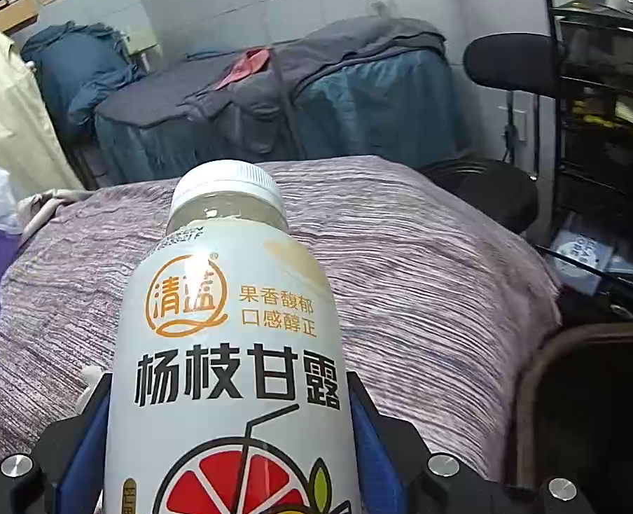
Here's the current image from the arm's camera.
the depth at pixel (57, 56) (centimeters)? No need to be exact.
195
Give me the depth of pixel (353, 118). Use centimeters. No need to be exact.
84
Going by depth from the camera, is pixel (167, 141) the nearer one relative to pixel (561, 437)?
Nope.
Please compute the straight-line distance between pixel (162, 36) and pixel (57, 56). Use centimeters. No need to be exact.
80
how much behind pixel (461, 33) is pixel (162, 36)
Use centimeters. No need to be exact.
147
